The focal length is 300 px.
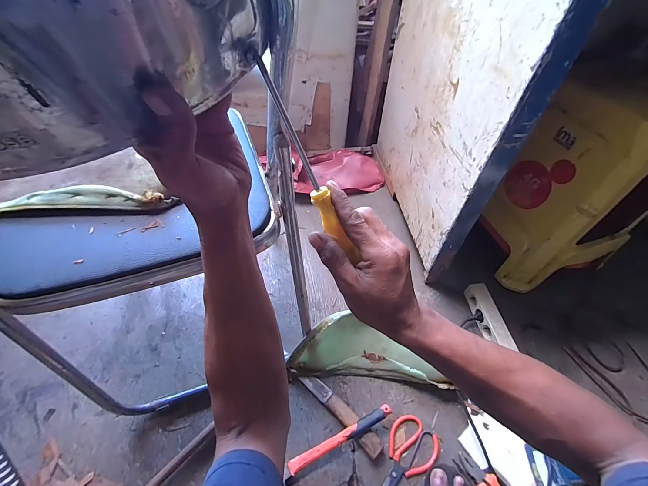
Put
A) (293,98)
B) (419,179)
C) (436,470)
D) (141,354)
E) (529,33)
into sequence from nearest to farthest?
(529,33) → (436,470) → (141,354) → (419,179) → (293,98)

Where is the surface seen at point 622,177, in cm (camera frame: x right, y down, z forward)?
(58.3, -12.8, 58.8)

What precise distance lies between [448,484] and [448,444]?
6.9cm

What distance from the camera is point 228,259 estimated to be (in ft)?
0.92

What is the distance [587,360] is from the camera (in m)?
0.75

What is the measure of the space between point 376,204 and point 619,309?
2.416ft

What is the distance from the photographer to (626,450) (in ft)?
0.84

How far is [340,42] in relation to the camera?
104.3 centimetres

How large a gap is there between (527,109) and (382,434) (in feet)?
2.20

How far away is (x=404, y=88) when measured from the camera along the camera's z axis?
86.9 centimetres

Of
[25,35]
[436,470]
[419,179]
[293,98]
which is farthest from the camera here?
[293,98]

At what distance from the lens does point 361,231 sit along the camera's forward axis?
27.8cm

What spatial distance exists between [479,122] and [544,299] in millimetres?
564

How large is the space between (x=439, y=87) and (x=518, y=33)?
0.23 m

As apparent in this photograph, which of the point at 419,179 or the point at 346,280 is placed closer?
the point at 346,280

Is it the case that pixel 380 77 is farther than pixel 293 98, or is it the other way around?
pixel 293 98

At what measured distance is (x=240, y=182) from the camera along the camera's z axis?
277mm

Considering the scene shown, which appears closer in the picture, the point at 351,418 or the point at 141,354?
the point at 351,418

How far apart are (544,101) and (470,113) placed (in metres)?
0.13

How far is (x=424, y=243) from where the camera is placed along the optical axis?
2.694 ft

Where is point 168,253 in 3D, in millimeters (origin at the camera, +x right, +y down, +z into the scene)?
(-200, 14, 382)

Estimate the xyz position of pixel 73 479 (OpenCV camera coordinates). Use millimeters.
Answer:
(-470, 445, 551)

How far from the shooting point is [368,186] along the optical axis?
3.550ft
